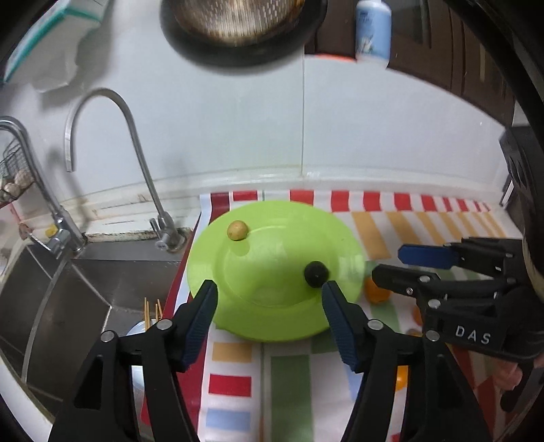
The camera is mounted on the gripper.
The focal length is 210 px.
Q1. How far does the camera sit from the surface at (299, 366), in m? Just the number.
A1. 0.169

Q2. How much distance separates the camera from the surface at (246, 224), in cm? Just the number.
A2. 30.4

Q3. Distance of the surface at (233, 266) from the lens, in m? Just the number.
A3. 0.257

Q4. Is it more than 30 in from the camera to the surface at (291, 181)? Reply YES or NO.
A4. NO

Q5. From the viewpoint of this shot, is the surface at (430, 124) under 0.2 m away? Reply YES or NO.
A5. NO

